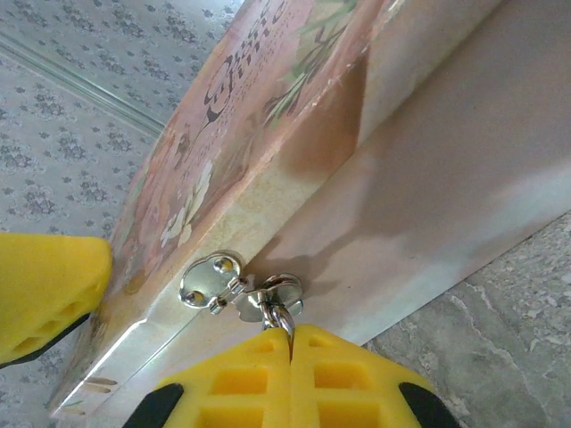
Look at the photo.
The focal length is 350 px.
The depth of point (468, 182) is 8 cm.
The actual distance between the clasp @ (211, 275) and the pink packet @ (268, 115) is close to 4 cm.
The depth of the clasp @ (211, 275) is 9 cm.
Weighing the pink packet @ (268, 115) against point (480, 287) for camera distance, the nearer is the pink packet @ (268, 115).
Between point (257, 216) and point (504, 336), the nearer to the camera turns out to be point (257, 216).
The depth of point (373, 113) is 6 cm.
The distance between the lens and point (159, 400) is 6 cm.
